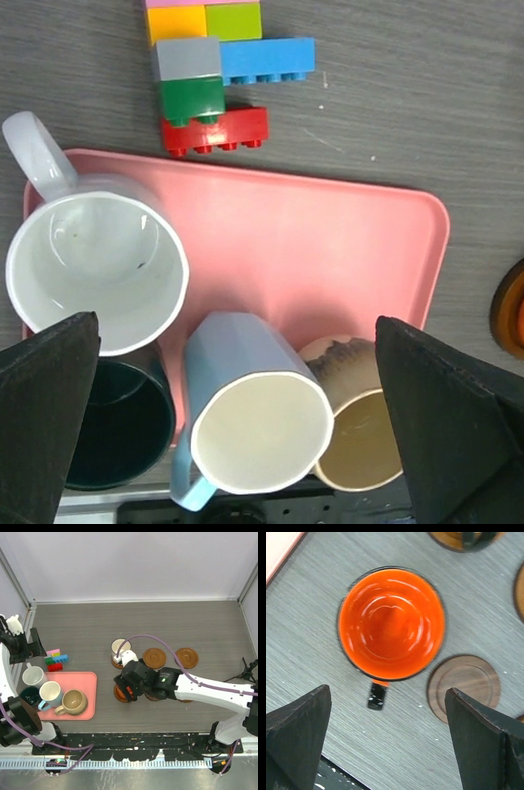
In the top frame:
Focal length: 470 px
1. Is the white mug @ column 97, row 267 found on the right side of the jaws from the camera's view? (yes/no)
no
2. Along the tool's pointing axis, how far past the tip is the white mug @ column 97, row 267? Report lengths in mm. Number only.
120
